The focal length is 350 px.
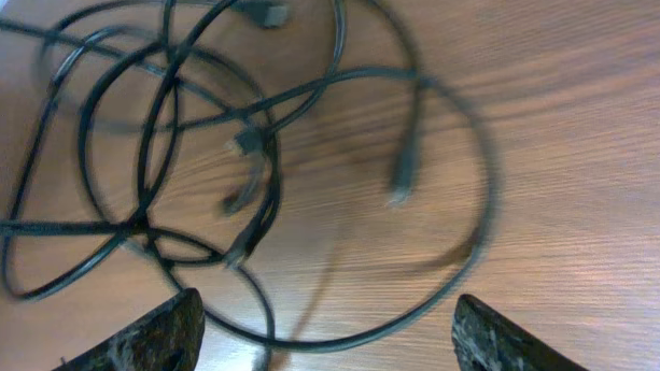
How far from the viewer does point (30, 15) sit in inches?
20.52

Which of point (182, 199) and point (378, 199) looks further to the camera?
point (182, 199)

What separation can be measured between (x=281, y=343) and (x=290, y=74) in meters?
0.20

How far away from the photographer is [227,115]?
293mm

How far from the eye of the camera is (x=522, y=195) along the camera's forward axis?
0.18 metres

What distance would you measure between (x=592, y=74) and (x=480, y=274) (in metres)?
0.11

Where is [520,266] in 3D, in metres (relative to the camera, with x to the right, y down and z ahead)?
(0.099, 0.042, 0.179)

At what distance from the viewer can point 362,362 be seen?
0.739 feet

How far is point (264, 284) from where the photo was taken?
27.0 centimetres

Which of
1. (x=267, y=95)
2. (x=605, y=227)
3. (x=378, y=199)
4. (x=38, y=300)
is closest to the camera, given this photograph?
(x=605, y=227)

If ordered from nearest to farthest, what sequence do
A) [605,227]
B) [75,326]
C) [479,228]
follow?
[605,227]
[479,228]
[75,326]

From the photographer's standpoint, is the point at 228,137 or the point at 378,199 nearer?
the point at 378,199

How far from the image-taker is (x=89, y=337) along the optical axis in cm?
41.1

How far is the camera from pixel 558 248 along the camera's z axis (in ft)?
0.56

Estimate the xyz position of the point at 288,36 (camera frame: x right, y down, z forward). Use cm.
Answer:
(-3.2, -11.2, 26.2)

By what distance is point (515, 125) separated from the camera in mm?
182

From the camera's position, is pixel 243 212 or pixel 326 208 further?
pixel 243 212

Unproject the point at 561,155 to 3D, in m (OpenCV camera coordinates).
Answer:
(0.114, -0.015, 0.171)

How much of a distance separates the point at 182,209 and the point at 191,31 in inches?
6.47

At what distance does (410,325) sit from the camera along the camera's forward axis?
0.685ft

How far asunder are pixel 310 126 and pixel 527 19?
14.2cm

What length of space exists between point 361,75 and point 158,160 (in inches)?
8.94

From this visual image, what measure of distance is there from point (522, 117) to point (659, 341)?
0.380 feet
